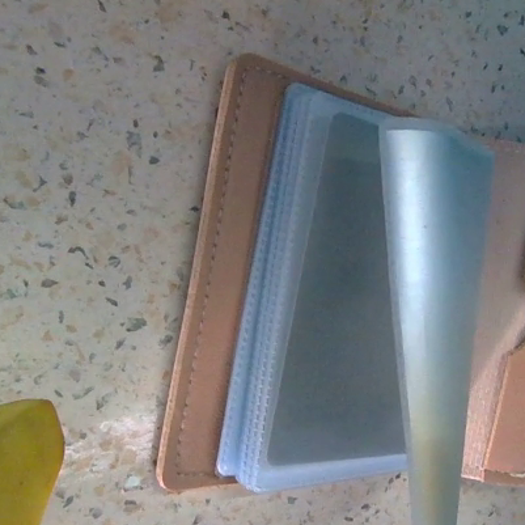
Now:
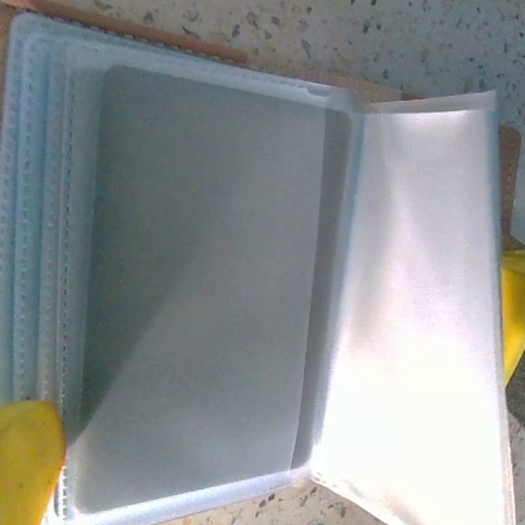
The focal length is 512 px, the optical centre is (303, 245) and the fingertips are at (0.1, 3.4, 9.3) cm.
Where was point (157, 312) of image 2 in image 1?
[345, 305]
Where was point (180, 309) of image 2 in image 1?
[358, 304]
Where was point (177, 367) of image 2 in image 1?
[353, 351]
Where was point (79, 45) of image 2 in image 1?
[319, 100]
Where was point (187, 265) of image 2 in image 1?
[365, 268]
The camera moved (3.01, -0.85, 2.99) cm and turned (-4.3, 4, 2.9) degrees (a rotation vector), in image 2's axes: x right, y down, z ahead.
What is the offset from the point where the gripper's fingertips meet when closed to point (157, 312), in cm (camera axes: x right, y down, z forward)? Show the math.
Same point in image 1: (345, 305)
Lens distortion: small
Without the rotation = (345, 305) rotated by (4.3, -4, -2.9) degrees = (311, 265)
Disparity in x = 311 − 157 = 154 px
Pixels from centre = 311 − 303 = 8 px
Depth = (focal length × move right − pixels from centre × move ahead) ÷ disparity = (512 × 3.01 − 8 × 2.99) ÷ 154 = (1541.12 − 23.92) ÷ 154 = 1517.2 ÷ 154 = 9.9 cm
Right of the camera = (x − centre x) × depth ÷ focal length = (157 − 303) × 9.9 ÷ 512 = -2.8 cm
Down from the camera = (y − centre y) × depth ÷ focal length = (312 − 245) × 9.9 ÷ 512 = 1.3 cm
From the fingertips = (right, down, depth) − fingertips = (-2.8, 1.3, 9.9) − (0.1, 3.4, 9.3) = (-2.9, -2.1, 0.6) cm
Between the fingers? maybe
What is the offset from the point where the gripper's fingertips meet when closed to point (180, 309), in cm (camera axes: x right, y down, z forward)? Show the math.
Same point in image 1: (358, 304)
Lens distortion: small
Without the rotation = (358, 304) rotated by (4.3, -4, -2.9) degrees = (324, 263)
Disparity in x = 324 − 180 = 144 px
Pixels from centre = 324 − 303 = 21 px
Depth = (focal length × move right − pixels from centre × move ahead) ÷ disparity = (512 × 3.01 − 21 × 2.99) ÷ 144 = (1541.12 − 62.79) ÷ 144 = 1478.33 ÷ 144 = 10.3 cm
Right of the camera = (x − centre x) × depth ÷ focal length = (180 − 303) × 10.3 ÷ 512 = -2.5 cm
Down from the camera = (y − centre y) × depth ÷ focal length = (309 − 245) × 10.3 ÷ 512 = 1.3 cm
From the fingertips = (right, down, depth) − fingertips = (-2.5, 1.3, 10.3) − (0.1, 3.4, 9.3) = (-2.6, -2.1, 1.0) cm
Between the fingers? no
